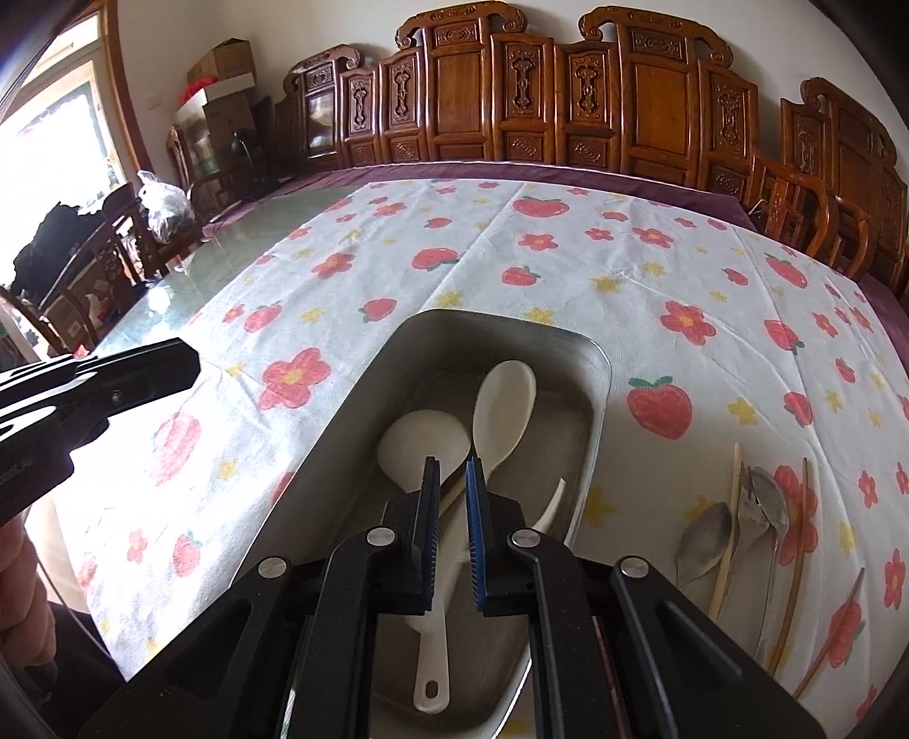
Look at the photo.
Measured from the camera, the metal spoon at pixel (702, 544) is 14.0 centimeters away.
